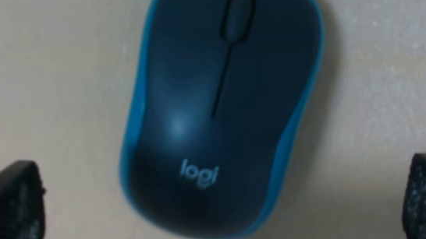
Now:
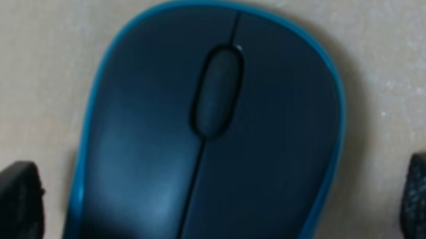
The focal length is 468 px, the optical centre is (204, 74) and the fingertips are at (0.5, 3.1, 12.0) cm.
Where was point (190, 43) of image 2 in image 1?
out of view
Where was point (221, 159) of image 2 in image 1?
[241, 59]
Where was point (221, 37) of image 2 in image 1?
out of view
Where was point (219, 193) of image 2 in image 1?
[240, 82]
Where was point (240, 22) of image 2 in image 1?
out of view
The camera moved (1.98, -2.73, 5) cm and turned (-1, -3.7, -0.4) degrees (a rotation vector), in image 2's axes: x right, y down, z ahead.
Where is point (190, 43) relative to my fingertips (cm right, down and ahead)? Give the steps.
Match in image 1: out of view, so can't triangulate
Estimated depth ≈ 11.3 cm
Right of the camera = (x - centre x) * depth / focal length = (190 - 204) * 11.3 / 468 = -0.3 cm
Down from the camera = (y - centre y) * depth / focal length = (43 - 74) * 11.3 / 468 = -0.7 cm
Offset = (right, down, depth) - fingertips = (-0.3, -0.7, 11.3) - (0.5, 3.1, 12.0) = (-0.8, -3.8, -0.7) cm
Between the fingers? no
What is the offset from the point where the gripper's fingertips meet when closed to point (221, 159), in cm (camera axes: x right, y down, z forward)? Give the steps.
Match in image 1: (241, 59)
Lens distortion: small
With the camera's turn undone = (241, 59) rotated by (1, 3.7, 0.4) degrees = (272, 51)
Shift in y = 51 - 159 = -108 px
Pixels from centre = 51 - 74 = -23 px
Depth = (focal length * move down - pixels from centre * move ahead) / shift = (468 * (-2.73) - (-23) * 5) / (-108) = (-1277.64 - (-115)) / (-108) = -1162.64 / (-108) = 10.8 cm
Right of the camera = (x - centre x) * depth / focal length = (221 - 204) * 10.8 / 468 = 0.4 cm
Down from the camera = (y - centre y) * depth / focal length = (159 - 74) * 10.8 / 468 = 2.0 cm
Offset = (right, down, depth) - fingertips = (0.4, 2.0, 10.8) - (0.5, 3.1, 12.0) = (-0.1, -1.1, -1.2) cm
Between the fingers? maybe
